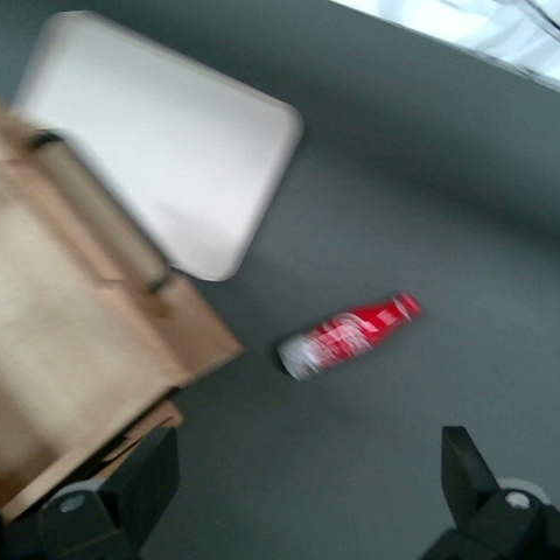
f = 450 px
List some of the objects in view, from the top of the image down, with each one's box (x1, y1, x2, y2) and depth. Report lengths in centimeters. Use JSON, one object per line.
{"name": "white tray", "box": [14, 12, 302, 280], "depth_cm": 61.9}
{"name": "red bottle", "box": [278, 292, 421, 380], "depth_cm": 59.3}

